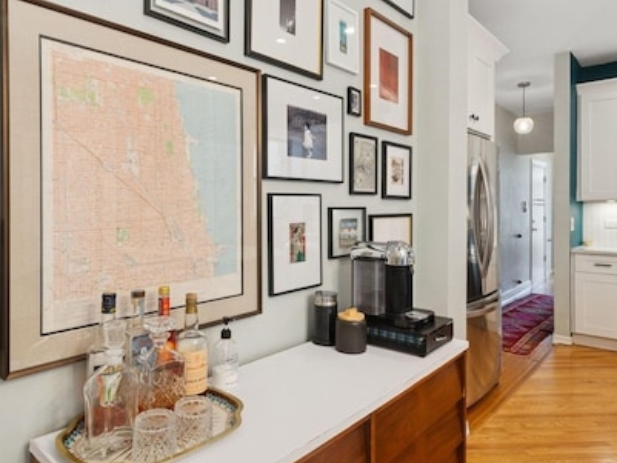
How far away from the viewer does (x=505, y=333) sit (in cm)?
485

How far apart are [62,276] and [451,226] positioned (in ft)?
6.28

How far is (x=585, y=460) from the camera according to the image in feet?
8.16

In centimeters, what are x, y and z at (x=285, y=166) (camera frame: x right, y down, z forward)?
(-9, -25, 165)

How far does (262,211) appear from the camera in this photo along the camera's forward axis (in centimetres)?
159

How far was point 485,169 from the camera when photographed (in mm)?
2955

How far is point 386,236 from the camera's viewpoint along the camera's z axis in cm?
222

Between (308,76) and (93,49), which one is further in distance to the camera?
(308,76)

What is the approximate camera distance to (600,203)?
476 cm

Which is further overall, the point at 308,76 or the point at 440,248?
the point at 440,248

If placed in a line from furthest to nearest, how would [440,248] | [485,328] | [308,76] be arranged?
[485,328] > [440,248] > [308,76]

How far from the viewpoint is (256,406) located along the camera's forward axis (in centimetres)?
121

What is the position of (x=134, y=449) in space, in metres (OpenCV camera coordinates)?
(-0.36, 0.45, 0.93)

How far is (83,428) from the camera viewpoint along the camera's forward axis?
3.50ft

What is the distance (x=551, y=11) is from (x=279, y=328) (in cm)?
339

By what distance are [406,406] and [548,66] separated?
4680mm

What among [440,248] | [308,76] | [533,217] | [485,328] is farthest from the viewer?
[533,217]

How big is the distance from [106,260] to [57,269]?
0.40 feet

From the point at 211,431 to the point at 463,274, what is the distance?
72.9 inches

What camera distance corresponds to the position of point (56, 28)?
1006 millimetres

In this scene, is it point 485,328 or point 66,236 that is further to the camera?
point 485,328

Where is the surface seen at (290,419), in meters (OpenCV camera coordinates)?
(-0.05, 0.47, 1.15)

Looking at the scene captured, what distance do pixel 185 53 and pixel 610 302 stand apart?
4.46m
